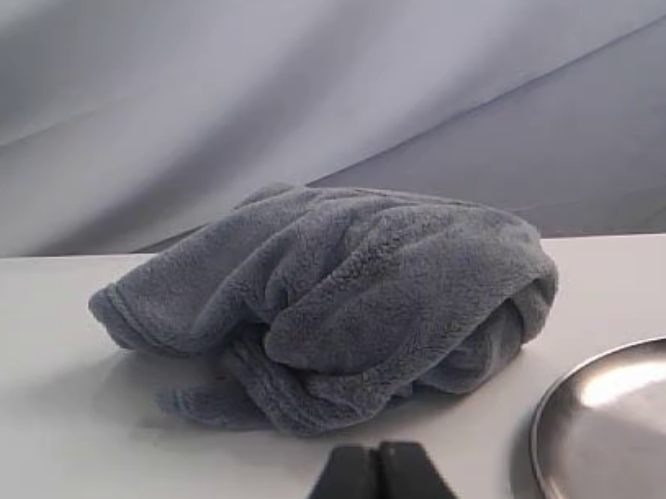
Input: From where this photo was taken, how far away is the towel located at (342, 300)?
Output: Looking through the camera, the towel located at (342, 300) is about 16.4 in away.
